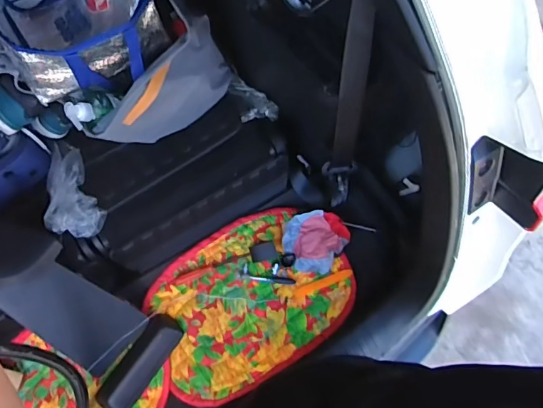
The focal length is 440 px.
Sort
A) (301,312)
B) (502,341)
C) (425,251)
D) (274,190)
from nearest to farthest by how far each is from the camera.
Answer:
(425,251)
(301,312)
(274,190)
(502,341)

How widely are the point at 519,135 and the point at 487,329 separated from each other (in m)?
1.468

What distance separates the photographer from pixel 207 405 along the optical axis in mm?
976

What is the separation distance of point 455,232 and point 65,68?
746 mm

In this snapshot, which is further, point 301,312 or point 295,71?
point 301,312

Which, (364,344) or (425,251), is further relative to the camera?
(364,344)

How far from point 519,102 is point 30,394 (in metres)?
1.116

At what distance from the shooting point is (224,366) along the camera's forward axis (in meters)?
1.003

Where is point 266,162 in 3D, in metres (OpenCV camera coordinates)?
(-0.010, -0.098, 1.044)

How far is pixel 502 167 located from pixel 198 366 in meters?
0.761

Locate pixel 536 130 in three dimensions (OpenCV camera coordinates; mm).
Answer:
(329, -91, 536)

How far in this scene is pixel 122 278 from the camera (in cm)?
108.6

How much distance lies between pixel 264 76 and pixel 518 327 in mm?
1542

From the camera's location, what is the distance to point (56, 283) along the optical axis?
86.0cm

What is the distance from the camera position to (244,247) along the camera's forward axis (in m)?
1.113

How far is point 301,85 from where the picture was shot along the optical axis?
925 mm

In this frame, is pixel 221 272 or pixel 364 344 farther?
pixel 221 272

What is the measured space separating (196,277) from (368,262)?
1.462 ft

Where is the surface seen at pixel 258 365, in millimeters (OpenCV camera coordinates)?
(-30, 372, 1004)

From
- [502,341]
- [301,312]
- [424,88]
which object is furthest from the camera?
[502,341]

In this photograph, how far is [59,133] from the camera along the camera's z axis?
1.019m

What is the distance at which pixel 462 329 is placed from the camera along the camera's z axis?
1.738 meters

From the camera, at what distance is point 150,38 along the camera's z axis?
2.921 ft
